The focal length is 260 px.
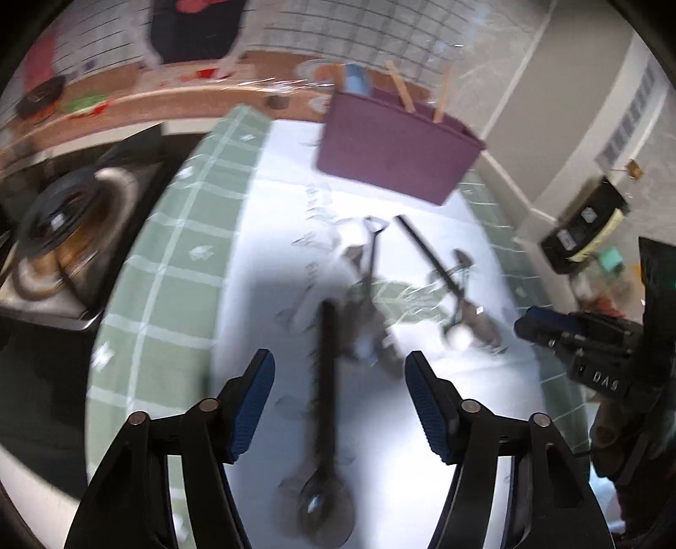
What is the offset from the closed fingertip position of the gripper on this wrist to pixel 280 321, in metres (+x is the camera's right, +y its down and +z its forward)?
(-0.039, -0.010, 0.043)

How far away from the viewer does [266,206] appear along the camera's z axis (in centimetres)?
22.8

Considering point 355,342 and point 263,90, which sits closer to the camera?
point 355,342

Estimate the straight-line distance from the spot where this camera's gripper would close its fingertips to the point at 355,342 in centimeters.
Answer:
5.0

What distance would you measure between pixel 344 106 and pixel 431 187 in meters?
0.147

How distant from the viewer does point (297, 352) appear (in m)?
0.164

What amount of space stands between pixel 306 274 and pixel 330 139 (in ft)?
0.510

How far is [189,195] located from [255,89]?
241mm

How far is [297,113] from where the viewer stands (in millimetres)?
344

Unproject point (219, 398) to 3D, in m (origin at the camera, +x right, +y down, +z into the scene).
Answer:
(-0.040, 0.038, 0.075)

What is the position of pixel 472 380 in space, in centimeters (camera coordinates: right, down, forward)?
(11.0, 7.9, 18.4)

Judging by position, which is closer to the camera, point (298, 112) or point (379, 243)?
point (379, 243)

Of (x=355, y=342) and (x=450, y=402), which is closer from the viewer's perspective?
(x=450, y=402)

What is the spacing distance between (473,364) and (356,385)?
108 mm

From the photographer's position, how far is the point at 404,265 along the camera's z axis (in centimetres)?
23.6

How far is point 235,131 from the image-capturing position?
10.73 inches

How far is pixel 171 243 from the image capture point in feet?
0.551

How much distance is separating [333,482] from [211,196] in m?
0.244

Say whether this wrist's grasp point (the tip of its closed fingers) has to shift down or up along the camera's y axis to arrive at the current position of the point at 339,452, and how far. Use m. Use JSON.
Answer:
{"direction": "down", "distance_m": 0.066}

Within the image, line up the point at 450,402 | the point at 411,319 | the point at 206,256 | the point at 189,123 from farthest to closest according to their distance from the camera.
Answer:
the point at 189,123
the point at 411,319
the point at 206,256
the point at 450,402

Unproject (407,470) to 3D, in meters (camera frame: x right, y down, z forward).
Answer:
(0.045, 0.122, 0.135)

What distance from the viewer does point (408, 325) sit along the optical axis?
7.88 inches

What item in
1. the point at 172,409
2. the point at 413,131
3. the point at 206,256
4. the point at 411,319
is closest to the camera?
the point at 172,409

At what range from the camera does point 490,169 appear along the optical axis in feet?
1.277

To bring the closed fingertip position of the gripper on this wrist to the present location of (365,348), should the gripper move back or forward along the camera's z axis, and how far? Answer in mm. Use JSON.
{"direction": "forward", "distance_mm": 48}

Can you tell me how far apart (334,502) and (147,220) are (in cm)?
24.3

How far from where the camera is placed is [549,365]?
21.4 cm
